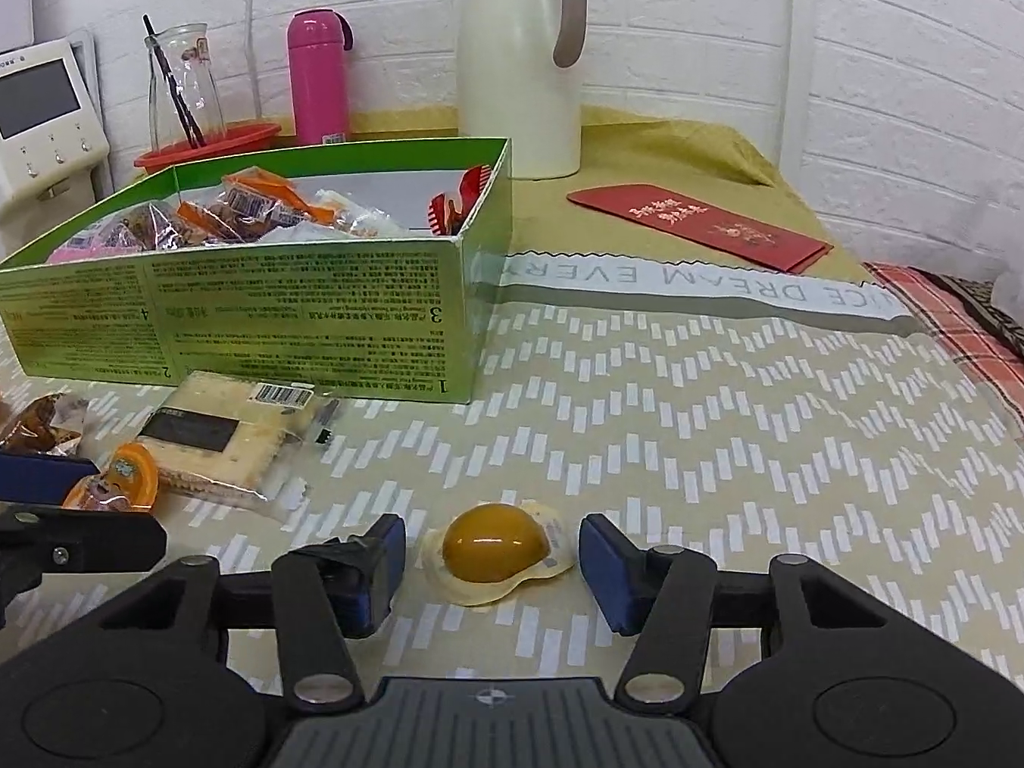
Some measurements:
Operator: A crop window starts centred on the image; to move it farther from the pink bottle located at (x=320, y=35), should it slide left or right?
Robot: right
Operator: If you stuck a marker halfway between the red envelope and the yellow-brown egg-shaped snack, which side of the marker would the yellow-brown egg-shaped snack be on, left or right?
Robot: left
Operator: Going sideways from the right border of the picture to the red envelope, would the path cross the pink bottle located at (x=320, y=35)'s horizontal position?
Robot: no
Operator: Under the convention that brightness falls off with distance from the lens in a depth image, which object shows up more brightly, the red envelope or the yellow-brown egg-shaped snack?
Robot: the yellow-brown egg-shaped snack
